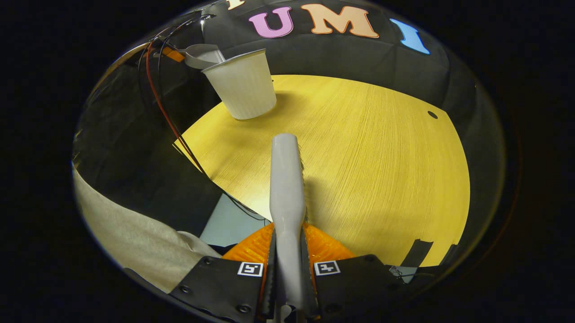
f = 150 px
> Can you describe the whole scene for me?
A gripper with orange fingers is holding a pale grey object over a yellow wooden tabletop. A white bucket-shaped container stands toward the far left of the table, and colourful letters are fixed to dark fabric behind it. Some light-coloured cloth shows at the lower left.
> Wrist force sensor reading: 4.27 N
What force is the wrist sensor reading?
4.27 N
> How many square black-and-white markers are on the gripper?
Two
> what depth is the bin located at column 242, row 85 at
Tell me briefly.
Maybe 10.0 inches.
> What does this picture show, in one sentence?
It shows a wide, round view of a gripper holding a pale grey object above a yellow wooden table with a white container on it.
